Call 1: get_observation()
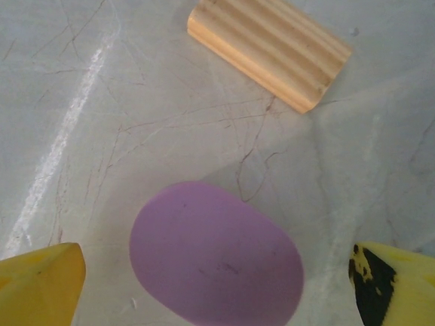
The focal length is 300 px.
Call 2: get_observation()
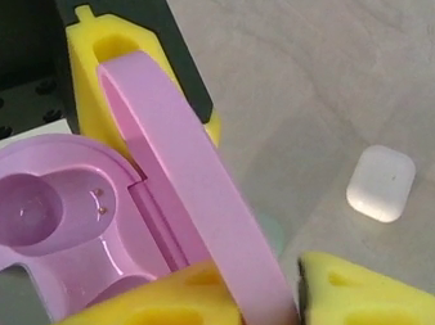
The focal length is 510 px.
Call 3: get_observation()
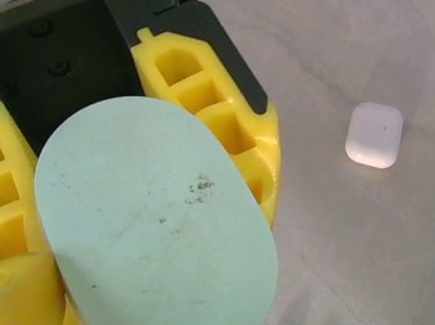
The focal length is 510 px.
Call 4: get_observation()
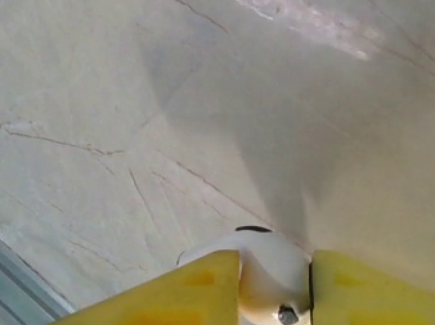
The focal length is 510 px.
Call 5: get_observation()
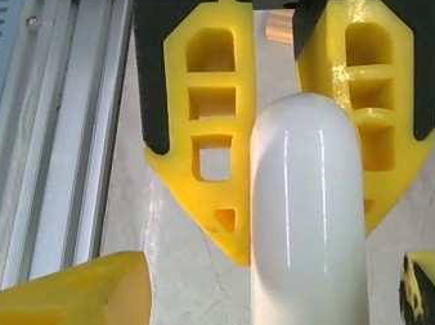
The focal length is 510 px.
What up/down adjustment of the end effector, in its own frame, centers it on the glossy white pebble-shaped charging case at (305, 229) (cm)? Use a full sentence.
In the gripper's frame, the glossy white pebble-shaped charging case at (305, 229)'s up/down displacement from the approach line is 0.9 cm up.
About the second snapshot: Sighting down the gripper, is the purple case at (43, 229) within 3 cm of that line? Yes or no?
No
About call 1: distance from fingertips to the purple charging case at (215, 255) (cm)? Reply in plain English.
Distance from the fingertips to the purple charging case at (215, 255): 0.4 cm.
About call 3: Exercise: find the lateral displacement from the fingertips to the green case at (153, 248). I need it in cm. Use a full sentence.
The sideways correction needed to align the end effector with the green case at (153, 248) is 2.2 cm left.
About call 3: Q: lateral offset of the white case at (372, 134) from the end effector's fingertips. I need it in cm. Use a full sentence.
With respect to the gripper tips, the lateral displacement of the white case at (372, 134) is 8.7 cm right.
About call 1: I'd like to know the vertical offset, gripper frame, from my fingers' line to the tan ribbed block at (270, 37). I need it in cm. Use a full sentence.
For the arm to point straight at the tan ribbed block at (270, 37), its up/down shift in the gripper's own frame is 6.0 cm up.
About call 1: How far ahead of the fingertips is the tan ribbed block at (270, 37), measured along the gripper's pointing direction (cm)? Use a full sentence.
Counting only the direction the gripper points, the tan ribbed block at (270, 37) is ahead of the jaw tips by 5.3 cm.
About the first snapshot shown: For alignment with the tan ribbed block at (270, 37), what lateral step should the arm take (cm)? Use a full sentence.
In the left-right direction, the tan ribbed block at (270, 37) is displaced from the claw by 2.1 cm right.
